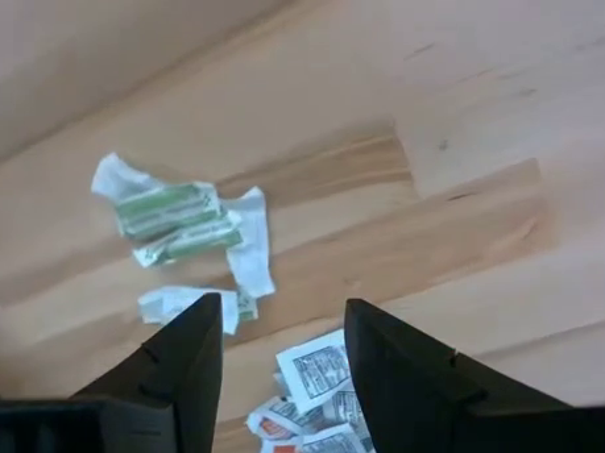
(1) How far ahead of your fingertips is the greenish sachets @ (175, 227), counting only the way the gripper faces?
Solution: ~0.105 meters
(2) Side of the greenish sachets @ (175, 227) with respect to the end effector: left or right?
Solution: left
